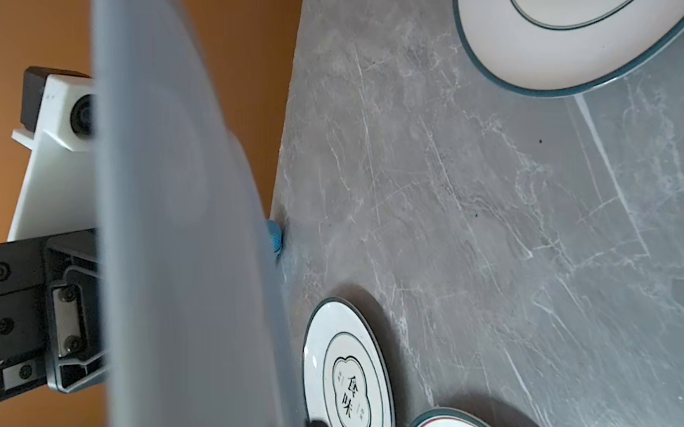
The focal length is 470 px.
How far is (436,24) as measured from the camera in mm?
406

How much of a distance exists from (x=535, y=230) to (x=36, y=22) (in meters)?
0.585

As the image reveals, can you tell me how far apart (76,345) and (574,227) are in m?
0.282

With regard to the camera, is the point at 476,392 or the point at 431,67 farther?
the point at 431,67

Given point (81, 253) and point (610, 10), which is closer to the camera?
point (81, 253)

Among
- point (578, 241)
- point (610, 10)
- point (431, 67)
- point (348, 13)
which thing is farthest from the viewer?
point (348, 13)

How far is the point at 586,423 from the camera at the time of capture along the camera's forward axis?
0.308 m

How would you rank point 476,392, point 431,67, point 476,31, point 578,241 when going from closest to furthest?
1. point 578,241
2. point 476,31
3. point 476,392
4. point 431,67

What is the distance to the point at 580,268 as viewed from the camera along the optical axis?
0.307 metres

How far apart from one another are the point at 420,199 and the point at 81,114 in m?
0.292

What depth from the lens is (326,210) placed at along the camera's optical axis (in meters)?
0.573

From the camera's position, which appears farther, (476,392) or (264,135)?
(264,135)

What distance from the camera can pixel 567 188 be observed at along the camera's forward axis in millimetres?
312

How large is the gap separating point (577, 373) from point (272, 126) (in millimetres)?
513

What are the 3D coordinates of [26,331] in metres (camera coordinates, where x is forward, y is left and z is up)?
(0.202, 0.144, -0.050)

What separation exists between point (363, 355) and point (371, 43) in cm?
29.6

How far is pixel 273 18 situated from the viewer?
2.135 ft

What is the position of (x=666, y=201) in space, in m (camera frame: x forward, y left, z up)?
(0.267, -0.162, 0.007)

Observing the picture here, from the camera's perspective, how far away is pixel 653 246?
0.274 m

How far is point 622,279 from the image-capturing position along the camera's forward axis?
0.287 metres

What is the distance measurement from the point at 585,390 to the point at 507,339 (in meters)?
0.056

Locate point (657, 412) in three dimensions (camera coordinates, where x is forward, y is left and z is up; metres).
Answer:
(0.275, -0.157, -0.093)

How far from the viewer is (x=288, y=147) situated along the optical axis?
0.667 metres
